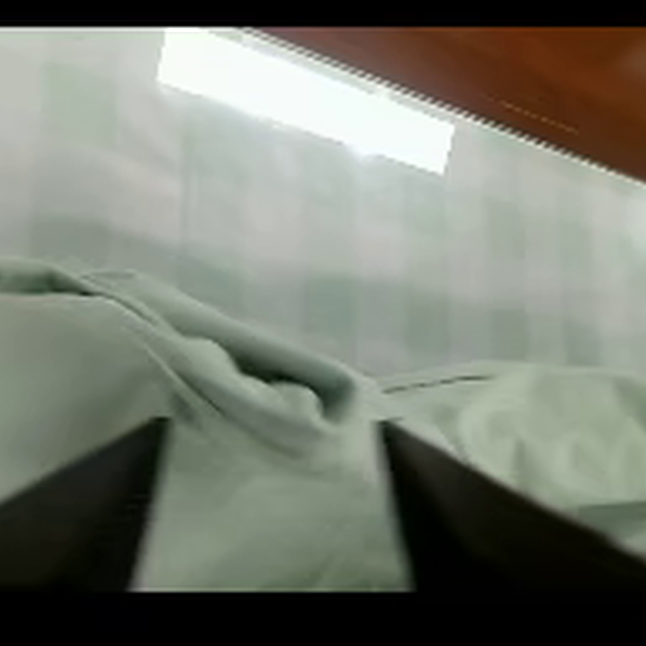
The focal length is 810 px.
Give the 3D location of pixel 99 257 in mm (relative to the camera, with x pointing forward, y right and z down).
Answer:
(385, -108, -32)

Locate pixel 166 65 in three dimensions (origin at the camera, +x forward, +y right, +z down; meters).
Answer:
(0.425, -0.083, -0.137)

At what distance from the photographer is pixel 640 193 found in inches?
26.56

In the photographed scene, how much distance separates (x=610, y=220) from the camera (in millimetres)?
641

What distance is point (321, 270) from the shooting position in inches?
18.34

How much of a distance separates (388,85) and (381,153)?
0.150ft

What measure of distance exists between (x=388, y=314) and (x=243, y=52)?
0.572 ft

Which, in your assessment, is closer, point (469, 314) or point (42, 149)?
point (42, 149)

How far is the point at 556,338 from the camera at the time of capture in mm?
580

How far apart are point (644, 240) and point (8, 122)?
502mm

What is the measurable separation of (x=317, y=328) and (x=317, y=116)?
128 millimetres

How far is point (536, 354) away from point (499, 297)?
1.96 inches

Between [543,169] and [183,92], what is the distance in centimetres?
29.2

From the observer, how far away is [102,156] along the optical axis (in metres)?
0.395

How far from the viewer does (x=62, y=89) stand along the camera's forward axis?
38.9cm

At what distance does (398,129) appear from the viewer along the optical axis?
0.518 meters

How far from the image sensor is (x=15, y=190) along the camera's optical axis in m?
0.366

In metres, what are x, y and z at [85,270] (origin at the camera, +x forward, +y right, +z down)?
(0.379, -0.113, -0.025)

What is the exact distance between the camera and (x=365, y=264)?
48.6 cm

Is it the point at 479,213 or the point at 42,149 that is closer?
the point at 42,149
